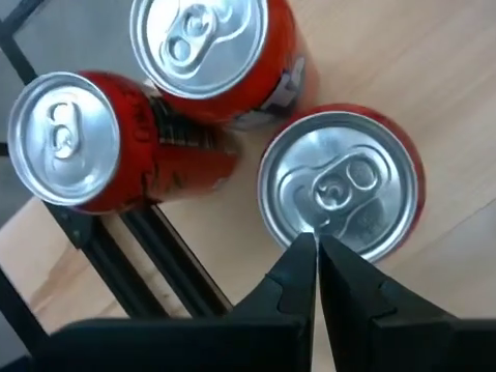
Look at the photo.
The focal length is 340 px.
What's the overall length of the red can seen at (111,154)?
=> Around 4.5 inches
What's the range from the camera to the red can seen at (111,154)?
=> Around 5.1 inches
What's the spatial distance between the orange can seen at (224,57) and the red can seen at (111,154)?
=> Around 2.3 inches
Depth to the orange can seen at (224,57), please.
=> Around 4.7 inches
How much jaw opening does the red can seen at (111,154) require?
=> Around 2.2 inches
